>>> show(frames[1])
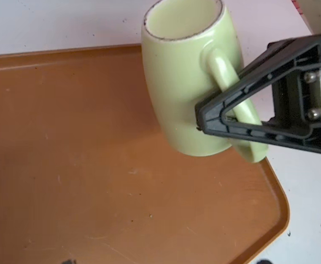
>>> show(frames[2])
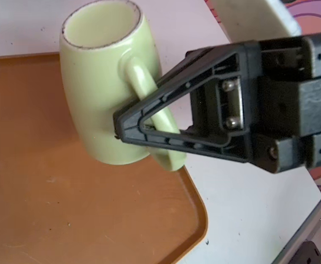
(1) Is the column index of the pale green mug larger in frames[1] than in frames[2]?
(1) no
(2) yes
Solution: (2) yes
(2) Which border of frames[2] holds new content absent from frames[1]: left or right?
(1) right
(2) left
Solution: (1) right
